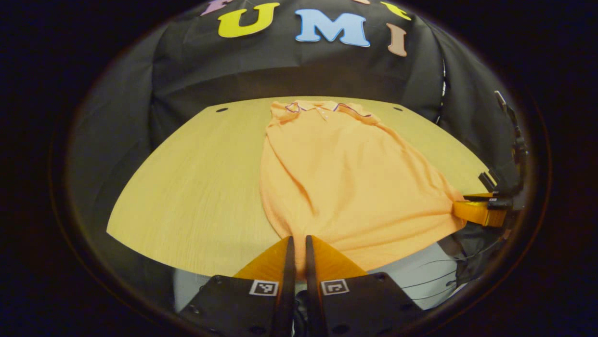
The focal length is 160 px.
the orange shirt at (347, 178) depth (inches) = 9
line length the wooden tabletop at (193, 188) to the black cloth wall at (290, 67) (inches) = 29
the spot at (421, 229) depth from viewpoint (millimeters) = 144
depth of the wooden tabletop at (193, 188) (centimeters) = 22
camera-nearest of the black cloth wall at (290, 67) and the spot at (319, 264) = spot at (319, 264)
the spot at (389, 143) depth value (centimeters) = 32
